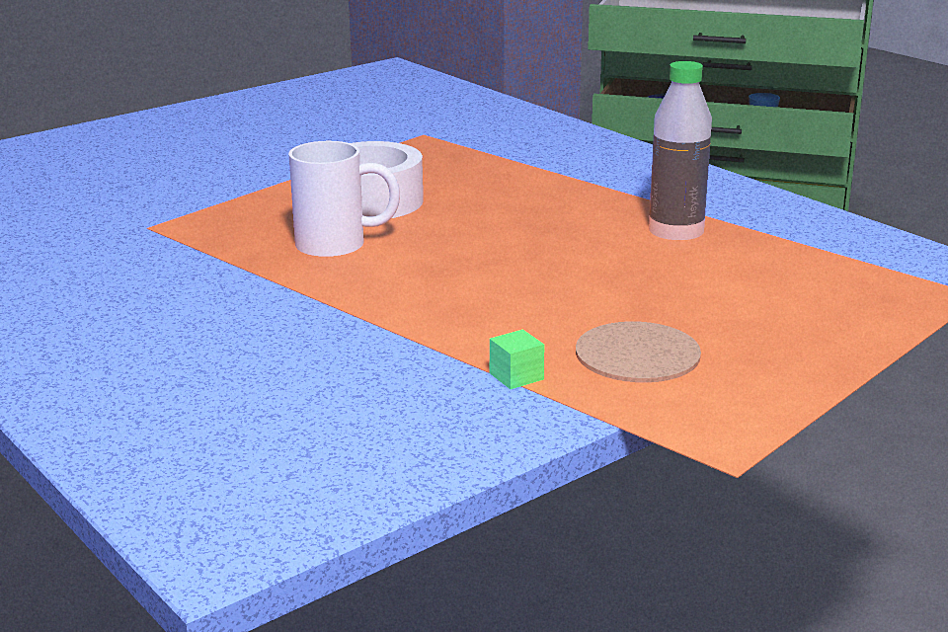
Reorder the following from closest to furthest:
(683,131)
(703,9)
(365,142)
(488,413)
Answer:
1. (488,413)
2. (683,131)
3. (365,142)
4. (703,9)

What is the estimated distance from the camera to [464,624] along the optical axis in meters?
1.807

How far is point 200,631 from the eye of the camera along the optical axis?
80.3 centimetres

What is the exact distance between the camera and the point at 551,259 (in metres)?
1.269

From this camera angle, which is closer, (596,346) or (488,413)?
(488,413)

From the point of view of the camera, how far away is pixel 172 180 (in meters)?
1.475

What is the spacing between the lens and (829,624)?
1800mm

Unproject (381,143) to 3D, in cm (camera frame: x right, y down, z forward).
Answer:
(-9.7, -18.2, 142.8)

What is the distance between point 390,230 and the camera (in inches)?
52.61

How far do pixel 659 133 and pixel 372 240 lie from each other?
0.292 metres

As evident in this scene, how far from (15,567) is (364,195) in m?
0.929

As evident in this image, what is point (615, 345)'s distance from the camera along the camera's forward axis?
1099 mm

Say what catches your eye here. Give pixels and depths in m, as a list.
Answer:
- coaster [638, 352]: 1.088 m
- mug [333, 197]: 1.255 m

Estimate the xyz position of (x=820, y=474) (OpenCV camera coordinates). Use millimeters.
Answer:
(545, 249, 2132)

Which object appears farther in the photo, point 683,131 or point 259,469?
point 683,131

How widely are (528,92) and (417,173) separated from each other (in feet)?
4.206

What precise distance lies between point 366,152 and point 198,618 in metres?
0.719

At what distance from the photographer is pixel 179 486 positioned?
92.4cm
